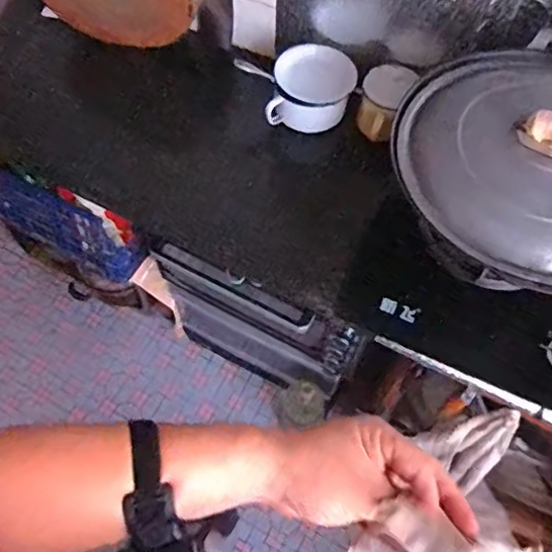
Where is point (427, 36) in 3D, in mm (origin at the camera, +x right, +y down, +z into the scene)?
(250, -396, 908)

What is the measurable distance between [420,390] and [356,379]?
4.97 inches

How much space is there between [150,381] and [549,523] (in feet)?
3.229

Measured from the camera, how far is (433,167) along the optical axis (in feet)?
2.285

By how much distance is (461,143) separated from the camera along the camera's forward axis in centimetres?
70.4

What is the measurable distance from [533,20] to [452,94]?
0.637ft

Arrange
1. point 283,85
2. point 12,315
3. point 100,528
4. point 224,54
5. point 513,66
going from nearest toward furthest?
point 100,528 < point 513,66 < point 283,85 < point 224,54 < point 12,315

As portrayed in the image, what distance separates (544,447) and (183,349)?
88.6 cm

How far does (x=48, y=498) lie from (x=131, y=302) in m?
1.220

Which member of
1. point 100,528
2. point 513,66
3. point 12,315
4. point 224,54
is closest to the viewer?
point 100,528

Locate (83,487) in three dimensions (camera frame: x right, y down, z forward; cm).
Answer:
(-13.6, 14.7, 41.5)

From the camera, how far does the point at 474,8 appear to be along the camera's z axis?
81.9 centimetres

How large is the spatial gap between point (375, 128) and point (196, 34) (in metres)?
0.416

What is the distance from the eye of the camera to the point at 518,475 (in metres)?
1.376

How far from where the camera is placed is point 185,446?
0.445 metres

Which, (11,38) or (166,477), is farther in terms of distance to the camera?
(11,38)

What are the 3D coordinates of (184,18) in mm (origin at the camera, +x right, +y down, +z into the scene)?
(-179, -505, 1056)

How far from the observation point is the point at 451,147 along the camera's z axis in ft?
2.313

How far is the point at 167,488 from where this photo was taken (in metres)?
0.431

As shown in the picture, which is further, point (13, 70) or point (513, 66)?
point (13, 70)

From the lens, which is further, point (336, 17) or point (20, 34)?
point (20, 34)

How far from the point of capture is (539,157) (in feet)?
2.226

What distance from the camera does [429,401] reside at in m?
1.141
